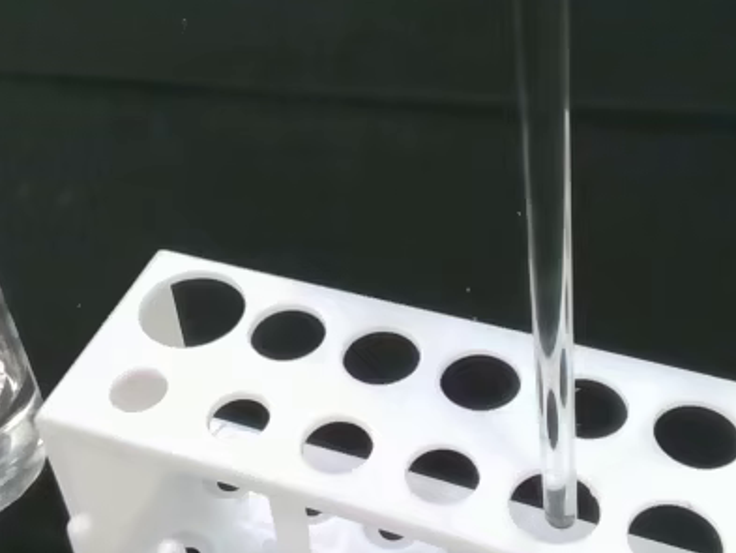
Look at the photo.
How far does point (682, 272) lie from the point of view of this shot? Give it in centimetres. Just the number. 46.5
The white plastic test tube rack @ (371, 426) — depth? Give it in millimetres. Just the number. 302
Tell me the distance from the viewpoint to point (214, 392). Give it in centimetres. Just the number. 31.3
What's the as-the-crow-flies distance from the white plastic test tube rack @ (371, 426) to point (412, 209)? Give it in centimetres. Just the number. 21.4
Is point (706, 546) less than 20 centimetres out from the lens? No.
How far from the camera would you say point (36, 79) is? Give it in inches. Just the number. 23.4
